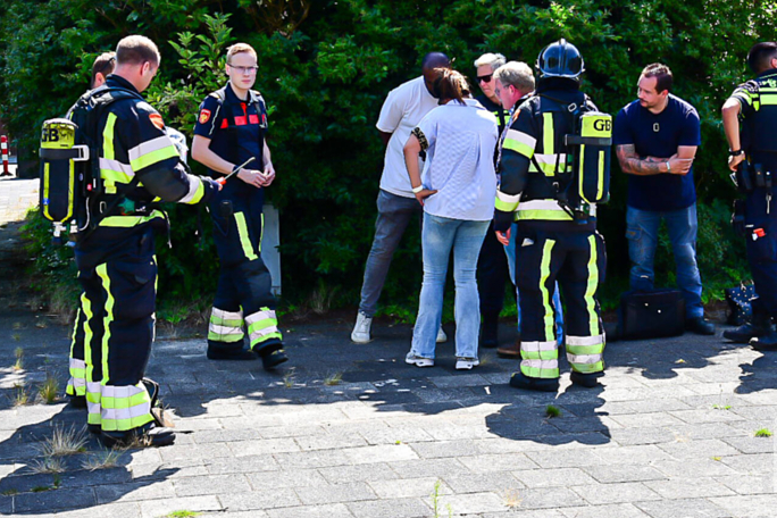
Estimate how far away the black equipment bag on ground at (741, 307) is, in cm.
827.3
